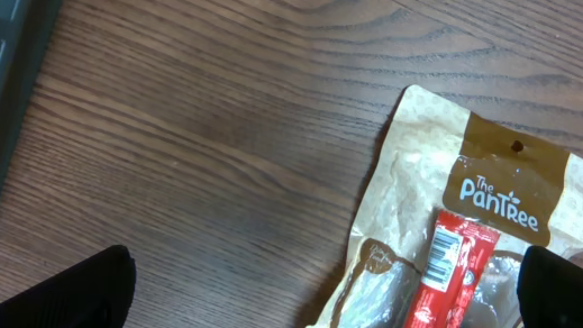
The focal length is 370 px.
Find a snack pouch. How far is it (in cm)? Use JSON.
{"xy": [461, 165], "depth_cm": 21.9}
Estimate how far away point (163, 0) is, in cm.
22.8
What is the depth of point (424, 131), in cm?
22.5
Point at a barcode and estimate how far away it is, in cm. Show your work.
Location: (446, 239)
Edges: (435, 288), (449, 231)
Size in the image = √((449 - 435)² + (288 - 231)²) = 59 px
Physical size ≈ 3.3 cm
Depth = focal length · physical size / size in the image = 370 · 3.3 / 59 = 20.7 cm
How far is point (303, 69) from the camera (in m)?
0.232
